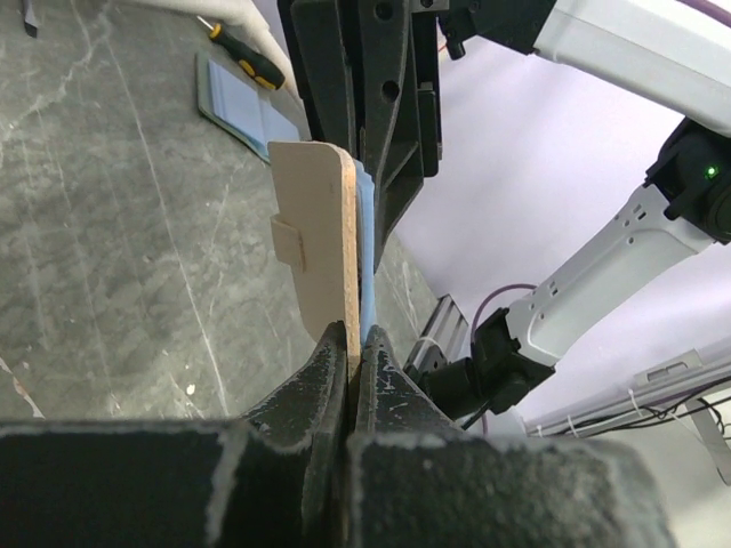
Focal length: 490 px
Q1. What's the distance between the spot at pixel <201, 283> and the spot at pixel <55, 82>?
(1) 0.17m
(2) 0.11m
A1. 1

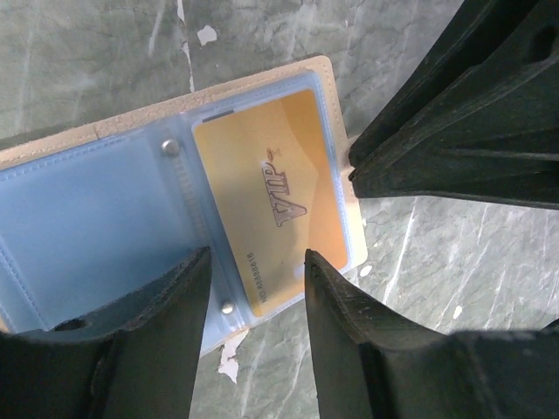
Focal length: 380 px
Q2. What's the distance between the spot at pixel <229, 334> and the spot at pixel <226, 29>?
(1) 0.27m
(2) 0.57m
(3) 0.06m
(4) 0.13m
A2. 4

